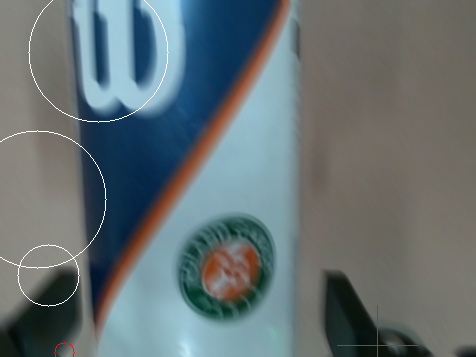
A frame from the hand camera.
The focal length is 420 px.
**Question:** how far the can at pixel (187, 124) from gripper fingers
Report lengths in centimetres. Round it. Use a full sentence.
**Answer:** The can at pixel (187, 124) lies roughly 9 cm from the fingertips.

